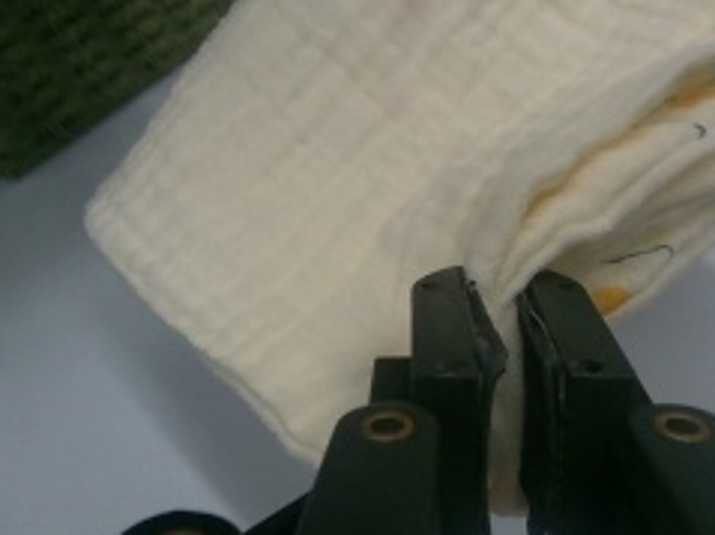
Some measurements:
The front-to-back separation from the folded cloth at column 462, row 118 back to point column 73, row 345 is twelve centimetres.
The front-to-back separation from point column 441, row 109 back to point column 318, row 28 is two centimetres.
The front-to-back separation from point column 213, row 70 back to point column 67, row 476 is five centimetres.
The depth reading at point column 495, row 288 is ten centimetres.
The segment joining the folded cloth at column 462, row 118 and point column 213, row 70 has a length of seven centimetres.
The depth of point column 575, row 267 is twelve centimetres.
